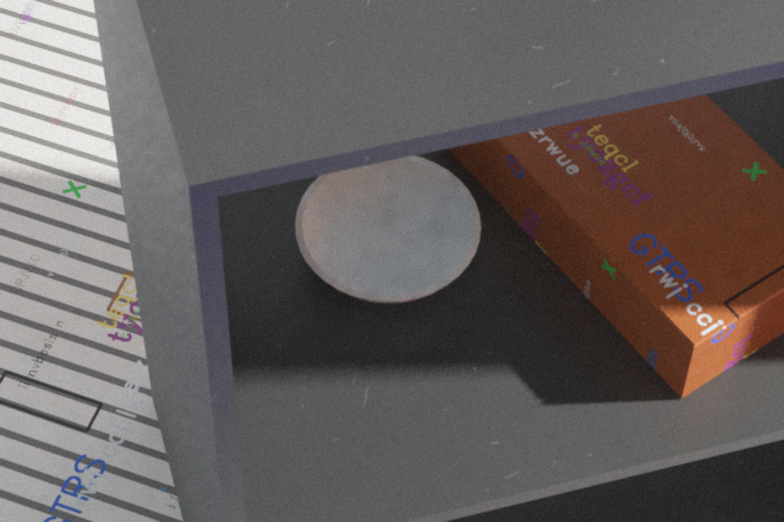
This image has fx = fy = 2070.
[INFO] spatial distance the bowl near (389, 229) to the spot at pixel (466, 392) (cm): 8.5
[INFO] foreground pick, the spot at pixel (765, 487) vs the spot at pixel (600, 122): spot at pixel (600, 122)
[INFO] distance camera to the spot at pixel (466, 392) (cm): 83.5
